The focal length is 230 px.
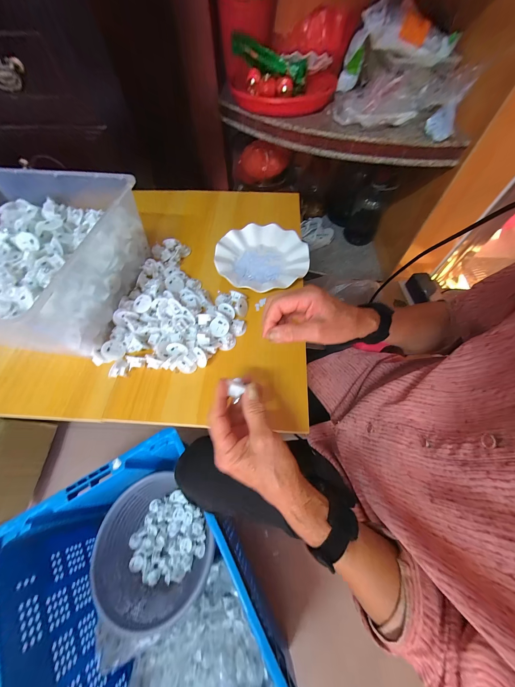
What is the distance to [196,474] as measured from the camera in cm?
41.0

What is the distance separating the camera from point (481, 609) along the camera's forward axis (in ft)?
0.531

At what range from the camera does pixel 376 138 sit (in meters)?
0.672

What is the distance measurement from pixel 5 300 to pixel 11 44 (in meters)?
0.502

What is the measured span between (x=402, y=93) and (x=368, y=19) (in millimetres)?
198

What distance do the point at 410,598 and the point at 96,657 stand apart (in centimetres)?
74.3

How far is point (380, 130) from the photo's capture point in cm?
66.5

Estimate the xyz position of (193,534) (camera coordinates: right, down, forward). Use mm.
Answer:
(-172, 517, 631)

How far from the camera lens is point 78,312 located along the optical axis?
338mm

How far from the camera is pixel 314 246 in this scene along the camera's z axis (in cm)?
118.6

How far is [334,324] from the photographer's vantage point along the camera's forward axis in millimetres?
268

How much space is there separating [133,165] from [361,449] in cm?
94.2

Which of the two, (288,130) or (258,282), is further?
(288,130)

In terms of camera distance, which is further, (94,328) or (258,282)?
(258,282)

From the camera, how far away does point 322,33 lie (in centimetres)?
68.6

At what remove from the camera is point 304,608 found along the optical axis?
657 mm

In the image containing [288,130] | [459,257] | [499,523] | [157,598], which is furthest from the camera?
[459,257]

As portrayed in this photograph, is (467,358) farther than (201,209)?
No

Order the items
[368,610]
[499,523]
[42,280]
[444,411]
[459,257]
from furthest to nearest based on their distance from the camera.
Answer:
[459,257] → [42,280] → [444,411] → [368,610] → [499,523]

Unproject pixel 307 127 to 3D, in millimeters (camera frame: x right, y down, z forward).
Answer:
(147, -636, 687)

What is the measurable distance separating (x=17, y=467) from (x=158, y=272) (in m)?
0.793

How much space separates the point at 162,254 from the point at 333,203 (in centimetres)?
112.3

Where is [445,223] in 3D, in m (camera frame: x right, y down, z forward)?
(0.687, -0.438, 0.852)
